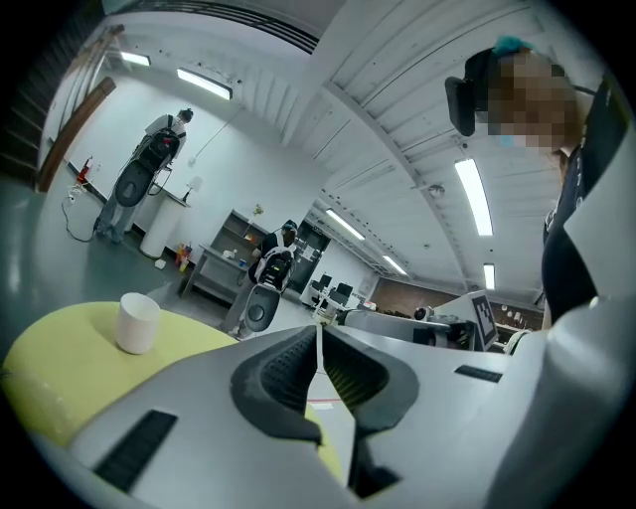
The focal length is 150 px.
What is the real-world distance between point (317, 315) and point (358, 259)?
2248 mm

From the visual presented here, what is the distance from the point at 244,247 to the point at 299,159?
1.670 m

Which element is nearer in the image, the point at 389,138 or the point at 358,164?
the point at 389,138

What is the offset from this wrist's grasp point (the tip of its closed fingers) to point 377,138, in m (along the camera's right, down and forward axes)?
(0.635, -1.315, 1.210)

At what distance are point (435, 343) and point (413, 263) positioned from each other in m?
5.016

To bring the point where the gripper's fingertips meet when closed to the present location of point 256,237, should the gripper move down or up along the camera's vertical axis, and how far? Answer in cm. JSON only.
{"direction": "up", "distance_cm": 30.8}

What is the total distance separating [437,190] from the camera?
130.3 cm

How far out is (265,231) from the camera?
6.722ft

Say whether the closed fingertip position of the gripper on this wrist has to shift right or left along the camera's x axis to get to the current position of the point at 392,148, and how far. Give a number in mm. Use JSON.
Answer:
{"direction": "right", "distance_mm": 837}

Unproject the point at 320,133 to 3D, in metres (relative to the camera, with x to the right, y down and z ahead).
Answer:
(0.042, -1.753, 1.816)

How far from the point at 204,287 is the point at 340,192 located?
293.8 cm

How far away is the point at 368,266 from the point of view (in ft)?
16.624

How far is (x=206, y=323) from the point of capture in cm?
130.4

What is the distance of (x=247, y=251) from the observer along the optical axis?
198.8cm

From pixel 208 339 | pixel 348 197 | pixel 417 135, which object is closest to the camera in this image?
pixel 208 339

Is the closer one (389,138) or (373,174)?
(389,138)

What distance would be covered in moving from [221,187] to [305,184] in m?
1.292

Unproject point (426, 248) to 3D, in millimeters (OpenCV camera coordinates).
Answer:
(2564, -167, 3071)

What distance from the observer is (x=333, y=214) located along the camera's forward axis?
3.056 m

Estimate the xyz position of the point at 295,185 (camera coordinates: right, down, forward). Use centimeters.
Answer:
(-35.0, -111.6, 225.6)

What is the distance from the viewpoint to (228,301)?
6.137 feet

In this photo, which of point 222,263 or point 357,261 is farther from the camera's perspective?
point 357,261

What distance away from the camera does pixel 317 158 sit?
233.8 centimetres

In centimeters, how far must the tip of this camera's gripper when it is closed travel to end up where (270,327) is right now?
239.7

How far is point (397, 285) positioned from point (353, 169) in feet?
14.396

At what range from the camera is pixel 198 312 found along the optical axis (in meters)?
1.371

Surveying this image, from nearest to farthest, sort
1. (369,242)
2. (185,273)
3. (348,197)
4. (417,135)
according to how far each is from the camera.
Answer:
(417,135) → (185,273) → (348,197) → (369,242)
